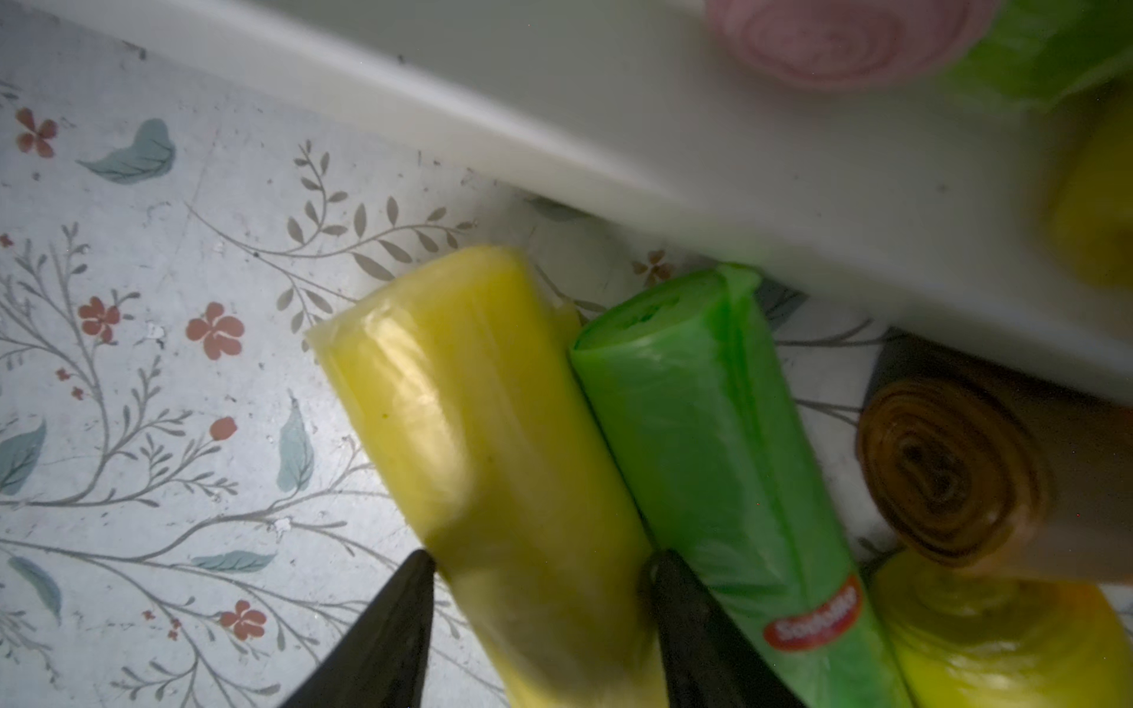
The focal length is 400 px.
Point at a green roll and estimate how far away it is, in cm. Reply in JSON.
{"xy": [692, 397], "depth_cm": 7.7}
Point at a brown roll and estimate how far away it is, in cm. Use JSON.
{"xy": [944, 471], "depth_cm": 9.5}
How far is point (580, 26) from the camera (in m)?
0.101
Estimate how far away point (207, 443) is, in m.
0.128
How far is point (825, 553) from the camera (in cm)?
8.6
